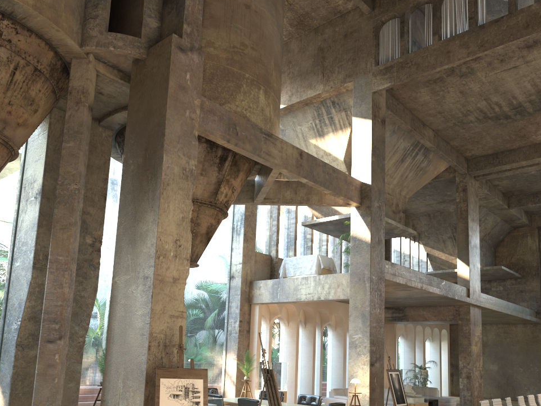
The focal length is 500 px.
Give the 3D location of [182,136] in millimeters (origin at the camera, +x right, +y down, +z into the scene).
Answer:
(-1327, -988, 7655)

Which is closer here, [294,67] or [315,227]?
[294,67]

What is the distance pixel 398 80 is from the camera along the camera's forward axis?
13.4m

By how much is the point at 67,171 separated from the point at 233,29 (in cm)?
474

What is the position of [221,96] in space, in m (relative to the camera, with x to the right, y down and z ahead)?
(-0.97, -2.05, 10.09)

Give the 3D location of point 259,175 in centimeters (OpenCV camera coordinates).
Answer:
(-28, -68, 1268)

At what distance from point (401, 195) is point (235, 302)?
24.7 ft

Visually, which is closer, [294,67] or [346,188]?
[346,188]

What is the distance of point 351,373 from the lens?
39.1 feet

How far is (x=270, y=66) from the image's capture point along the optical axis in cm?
1130

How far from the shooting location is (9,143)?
800 cm

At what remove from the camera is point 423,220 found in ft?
80.9

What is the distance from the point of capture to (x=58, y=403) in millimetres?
6925

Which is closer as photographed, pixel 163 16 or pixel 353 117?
pixel 163 16

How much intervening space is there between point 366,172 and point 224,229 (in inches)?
1974

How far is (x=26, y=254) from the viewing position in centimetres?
929

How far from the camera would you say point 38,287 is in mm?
9044

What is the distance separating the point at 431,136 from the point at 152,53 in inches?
447

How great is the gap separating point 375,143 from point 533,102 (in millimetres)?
5371

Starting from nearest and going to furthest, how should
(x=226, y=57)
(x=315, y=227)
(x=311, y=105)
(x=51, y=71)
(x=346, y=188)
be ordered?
(x=51, y=71), (x=226, y=57), (x=346, y=188), (x=311, y=105), (x=315, y=227)

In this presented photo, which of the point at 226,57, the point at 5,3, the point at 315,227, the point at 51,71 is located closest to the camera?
the point at 5,3

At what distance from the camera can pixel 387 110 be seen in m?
14.8

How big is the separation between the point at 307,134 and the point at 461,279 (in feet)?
25.8
